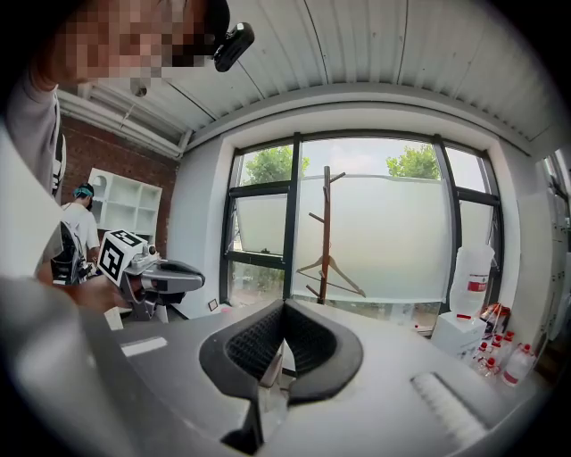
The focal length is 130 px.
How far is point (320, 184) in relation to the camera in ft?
4.520

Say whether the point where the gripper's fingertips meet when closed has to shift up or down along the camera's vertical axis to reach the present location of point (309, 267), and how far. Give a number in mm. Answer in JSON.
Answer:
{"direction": "down", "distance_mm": 161}

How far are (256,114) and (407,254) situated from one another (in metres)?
2.156

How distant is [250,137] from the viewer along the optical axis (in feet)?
4.951

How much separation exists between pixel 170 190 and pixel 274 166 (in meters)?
1.772

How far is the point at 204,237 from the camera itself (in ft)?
4.612

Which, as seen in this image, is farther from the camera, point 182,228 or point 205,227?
point 182,228

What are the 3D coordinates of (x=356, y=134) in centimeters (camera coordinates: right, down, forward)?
(79.3, -110.5, 124.0)

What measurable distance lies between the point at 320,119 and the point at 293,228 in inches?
48.03

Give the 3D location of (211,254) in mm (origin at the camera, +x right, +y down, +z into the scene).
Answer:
(-893, 276, 1466)

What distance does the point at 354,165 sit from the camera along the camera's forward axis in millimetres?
1276

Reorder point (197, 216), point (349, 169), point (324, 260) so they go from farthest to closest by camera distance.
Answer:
point (197, 216), point (349, 169), point (324, 260)

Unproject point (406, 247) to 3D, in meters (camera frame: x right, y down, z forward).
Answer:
(1.138, 0.153, 1.032)

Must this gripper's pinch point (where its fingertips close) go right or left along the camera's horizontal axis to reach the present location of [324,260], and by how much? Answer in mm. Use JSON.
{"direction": "right", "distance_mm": 200}

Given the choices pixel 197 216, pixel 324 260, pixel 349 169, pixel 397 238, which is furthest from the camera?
pixel 197 216

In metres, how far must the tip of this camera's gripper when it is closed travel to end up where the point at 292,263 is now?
1.227

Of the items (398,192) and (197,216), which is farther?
(197,216)

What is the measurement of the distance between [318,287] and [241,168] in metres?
1.843

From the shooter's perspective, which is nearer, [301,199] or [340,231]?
[340,231]

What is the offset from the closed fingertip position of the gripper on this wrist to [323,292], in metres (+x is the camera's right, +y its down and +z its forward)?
(0.200, 0.265, 0.552)

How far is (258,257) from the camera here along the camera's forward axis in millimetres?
1453

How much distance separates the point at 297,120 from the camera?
121.2cm

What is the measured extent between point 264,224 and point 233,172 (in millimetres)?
853

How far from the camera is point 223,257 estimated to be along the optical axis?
1625 millimetres

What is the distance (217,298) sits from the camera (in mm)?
1531

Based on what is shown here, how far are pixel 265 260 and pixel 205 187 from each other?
1149 millimetres

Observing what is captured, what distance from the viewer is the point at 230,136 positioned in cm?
144.8
